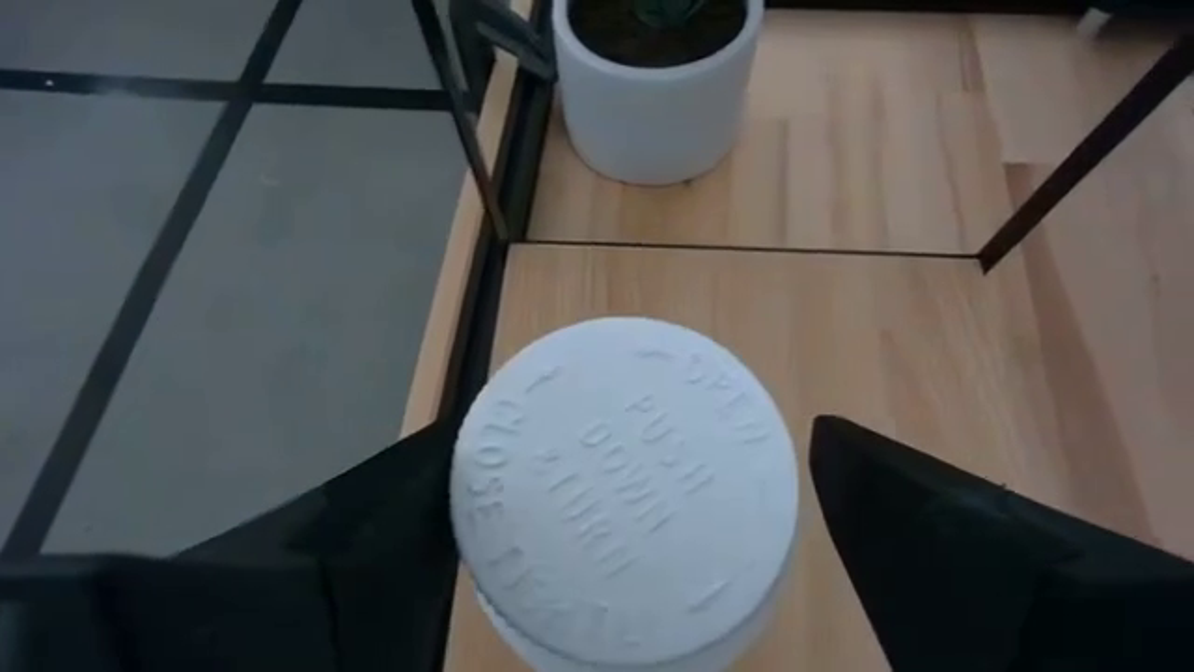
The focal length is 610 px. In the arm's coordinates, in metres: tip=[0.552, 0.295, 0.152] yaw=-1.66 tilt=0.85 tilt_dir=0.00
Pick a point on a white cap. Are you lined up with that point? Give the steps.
White cap: pixel (625, 490)
Going straight down, the gripper lands at: (657, 447)
Offset right in the image ~ -0.004 m
Offset up in the image ~ -0.013 m
Image right, in the arm's axes = (cos(yaw), sin(yaw)) = (cos(-1.66), sin(-1.66)) = (-0.089, -0.996)
Image up, in the arm's axes = (-sin(yaw), cos(yaw)) = (0.996, -0.089)
Move = offset right * image right + offset up * image up = -0.004 * (-0.089, -0.996) + (-0.013) * (0.996, -0.089) = (-0.013, 0.005) m
Goal = tip + move = (0.552, 0.295) + (-0.013, 0.005) = (0.539, 0.300) m
Distance to move = sqrt((-0.013)**2 + 0.005**2) = 0.014 m
Lined up (within 0.02 m)? 0.014 < 0.02, so yes
